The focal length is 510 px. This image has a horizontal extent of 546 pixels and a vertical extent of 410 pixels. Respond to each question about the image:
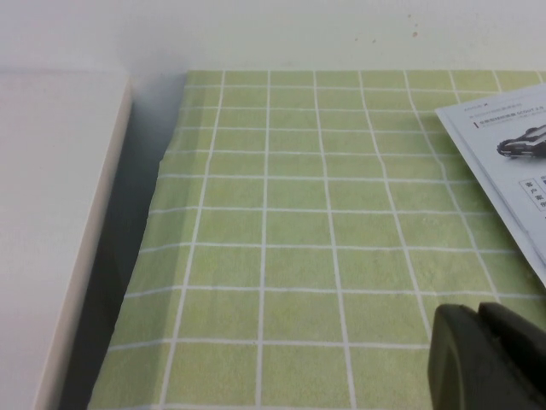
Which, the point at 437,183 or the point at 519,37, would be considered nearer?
the point at 437,183

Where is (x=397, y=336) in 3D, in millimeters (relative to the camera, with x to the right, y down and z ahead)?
(73, 71, 295)

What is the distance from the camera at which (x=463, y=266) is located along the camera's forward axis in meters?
0.34

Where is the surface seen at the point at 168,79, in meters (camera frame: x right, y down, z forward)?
(-0.113, -0.148, 0.579)

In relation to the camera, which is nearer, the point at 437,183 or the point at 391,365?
the point at 391,365

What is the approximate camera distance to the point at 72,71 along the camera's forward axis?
572 millimetres

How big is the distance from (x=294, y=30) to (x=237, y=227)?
27.1 cm

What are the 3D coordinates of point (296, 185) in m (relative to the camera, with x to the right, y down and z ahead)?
(0.021, -0.021, 0.411)

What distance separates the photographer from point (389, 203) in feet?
1.29

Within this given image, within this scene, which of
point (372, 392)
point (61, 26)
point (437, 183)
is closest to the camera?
point (372, 392)

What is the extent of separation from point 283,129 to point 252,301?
0.21 metres

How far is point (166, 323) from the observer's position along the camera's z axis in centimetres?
30.3

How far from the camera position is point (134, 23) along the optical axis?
0.54 metres

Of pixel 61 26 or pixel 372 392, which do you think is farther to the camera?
pixel 61 26

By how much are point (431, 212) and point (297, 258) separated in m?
0.11

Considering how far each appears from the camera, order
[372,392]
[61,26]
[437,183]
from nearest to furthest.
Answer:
[372,392] → [437,183] → [61,26]

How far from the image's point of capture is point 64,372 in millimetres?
299

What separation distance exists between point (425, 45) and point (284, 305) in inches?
14.72

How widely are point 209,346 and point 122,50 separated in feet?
1.27

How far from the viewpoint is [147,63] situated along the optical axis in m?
0.57

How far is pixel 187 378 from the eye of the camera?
27.4 cm

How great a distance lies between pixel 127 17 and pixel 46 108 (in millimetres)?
125

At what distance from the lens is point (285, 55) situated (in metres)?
0.56
